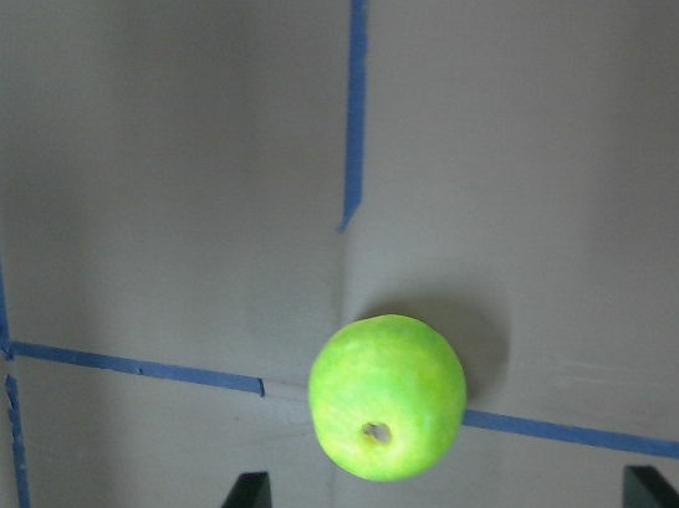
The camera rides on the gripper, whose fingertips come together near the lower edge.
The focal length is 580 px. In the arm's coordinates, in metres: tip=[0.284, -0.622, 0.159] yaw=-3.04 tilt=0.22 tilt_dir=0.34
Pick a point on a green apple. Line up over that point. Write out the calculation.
Green apple: pixel (388, 389)
Spot straight below the gripper: (486, 336)
Offset right in the picture ≈ -0.043 m
Offset up in the picture ≈ -0.014 m
Picture right, in the arm's axes = (cos(yaw), sin(yaw)) = (cos(-3.04), sin(-3.04)) = (-0.995, -0.101)
Picture up, in the arm's axes = (-sin(yaw), cos(yaw)) = (0.101, -0.995)
Move = offset right × picture right + offset up × picture up = -0.043 × (-0.995, -0.101) + (-0.014) × (0.101, -0.995) = (0.041, 0.018) m
Target = tip + move = (0.284, -0.622) + (0.041, 0.018) = (0.325, -0.604) m
Length of the move = √(0.041² + 0.018²) = 0.045 m
Lined up already (within 0.02 m)? 0.045 ≥ 0.02, so no
